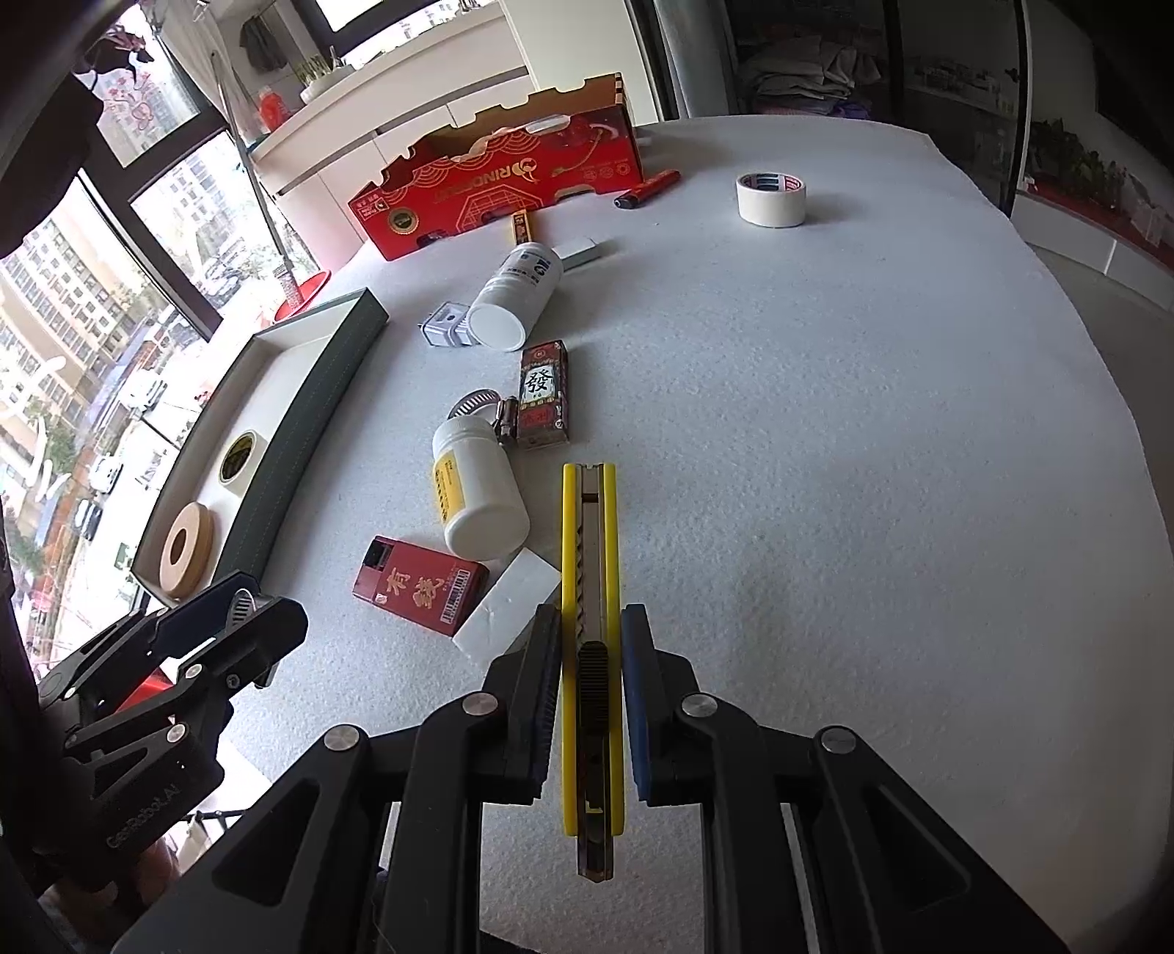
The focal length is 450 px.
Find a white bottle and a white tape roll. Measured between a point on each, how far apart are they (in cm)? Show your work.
White bottle: pixel (483, 511), depth: about 16.7 cm
White tape roll: pixel (772, 200), depth: about 24.6 cm
Difference in the image plane: about 27.1 cm
Depth difference = 24.6 - 16.7 = 7.9 cm
Distance = sqrt(difference in the image plane^2 + depth difference^2) = sqrt(27.1^2 + 7.9^2) = 28.2 cm
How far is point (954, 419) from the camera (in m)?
0.16
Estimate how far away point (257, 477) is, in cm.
23.2
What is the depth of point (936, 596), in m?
0.13
